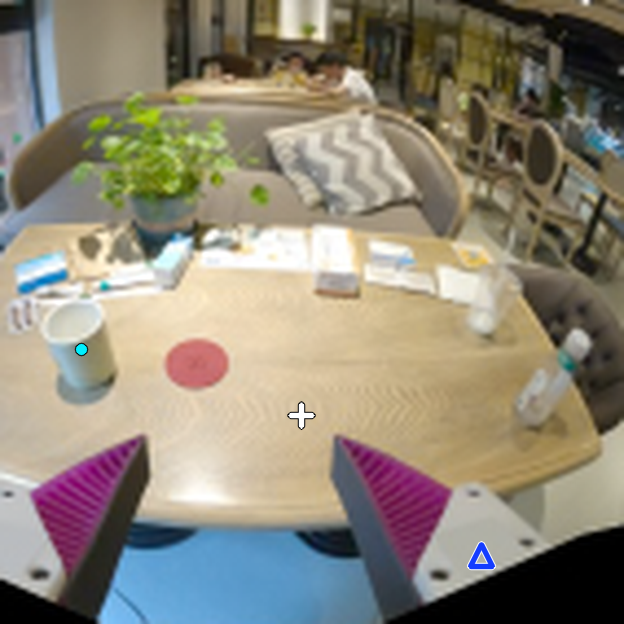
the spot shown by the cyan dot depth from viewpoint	39.7 cm
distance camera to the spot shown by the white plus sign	48.4 cm
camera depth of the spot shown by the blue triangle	7.4 cm
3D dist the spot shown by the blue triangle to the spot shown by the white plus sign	42.0 cm
